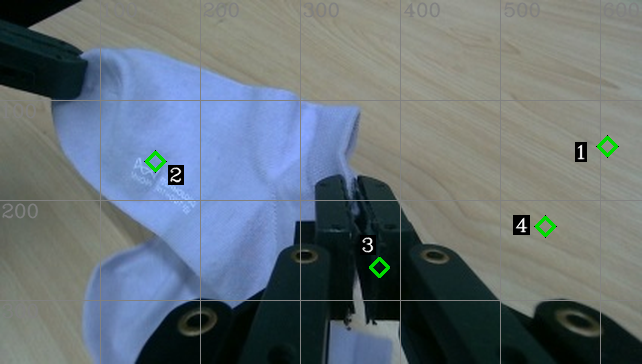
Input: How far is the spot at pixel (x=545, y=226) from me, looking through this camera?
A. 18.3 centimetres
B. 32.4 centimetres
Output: A
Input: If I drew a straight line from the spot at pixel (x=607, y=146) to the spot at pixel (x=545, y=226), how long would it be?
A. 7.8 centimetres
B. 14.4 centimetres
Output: A
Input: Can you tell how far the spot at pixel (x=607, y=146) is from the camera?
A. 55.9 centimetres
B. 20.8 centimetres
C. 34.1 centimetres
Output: B
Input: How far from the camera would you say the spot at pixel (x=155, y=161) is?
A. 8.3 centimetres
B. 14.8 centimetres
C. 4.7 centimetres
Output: B
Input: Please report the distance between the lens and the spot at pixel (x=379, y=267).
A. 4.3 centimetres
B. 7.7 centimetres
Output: B
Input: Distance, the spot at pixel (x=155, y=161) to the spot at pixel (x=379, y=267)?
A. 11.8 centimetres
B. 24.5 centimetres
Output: A
